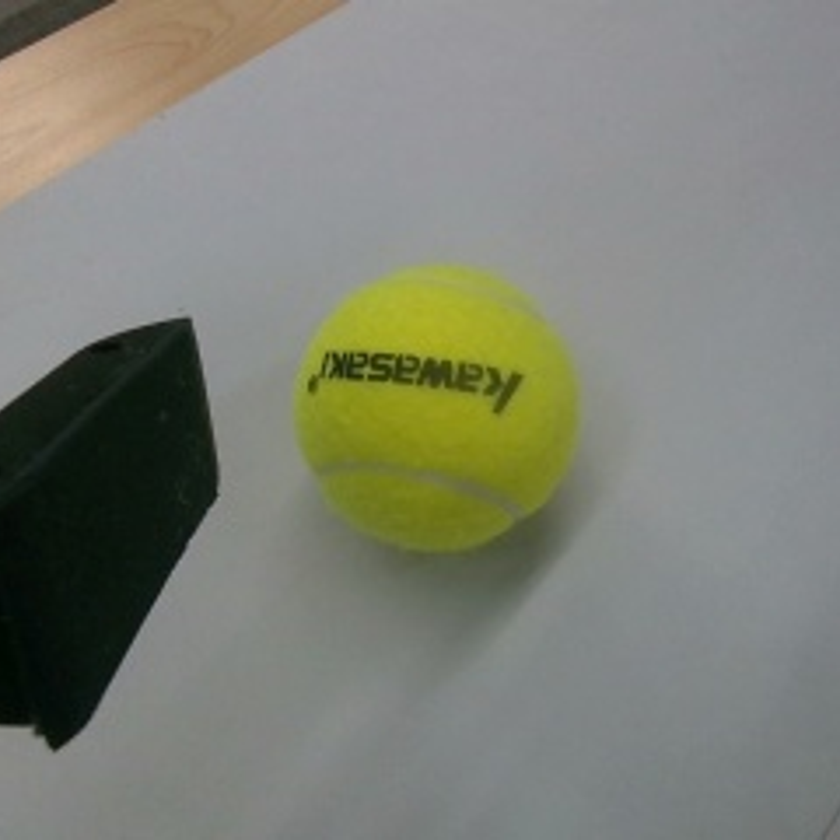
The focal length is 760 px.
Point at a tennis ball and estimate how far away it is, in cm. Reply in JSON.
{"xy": [435, 390], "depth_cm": 15.0}
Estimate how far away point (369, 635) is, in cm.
18.5
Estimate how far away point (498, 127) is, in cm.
27.5
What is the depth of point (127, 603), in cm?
7.7
